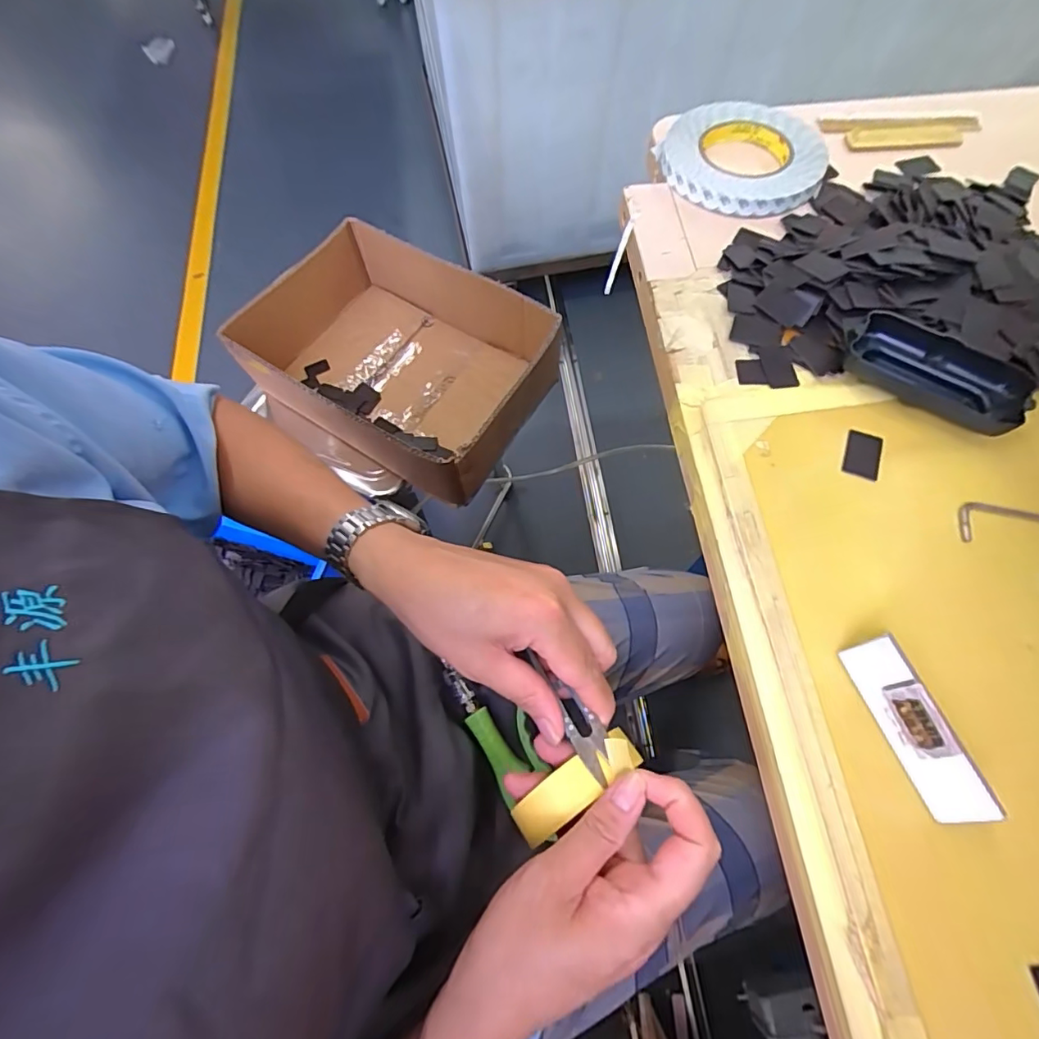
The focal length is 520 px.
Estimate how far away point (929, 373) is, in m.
0.350
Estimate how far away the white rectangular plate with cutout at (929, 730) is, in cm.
26.7
